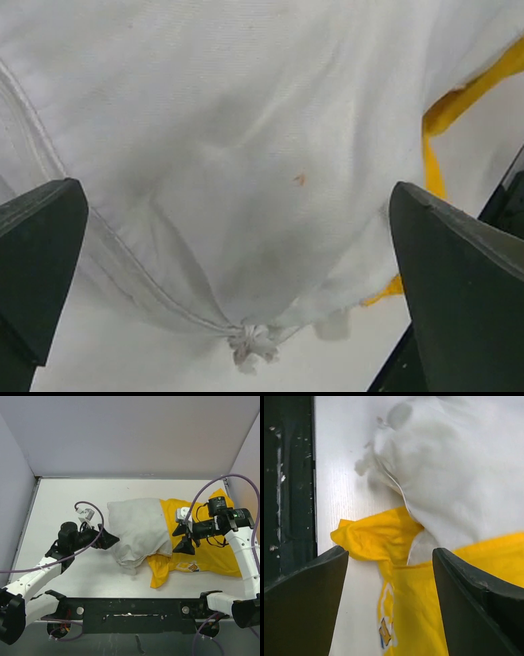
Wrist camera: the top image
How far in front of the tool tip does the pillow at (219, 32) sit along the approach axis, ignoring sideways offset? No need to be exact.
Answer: 2 inches
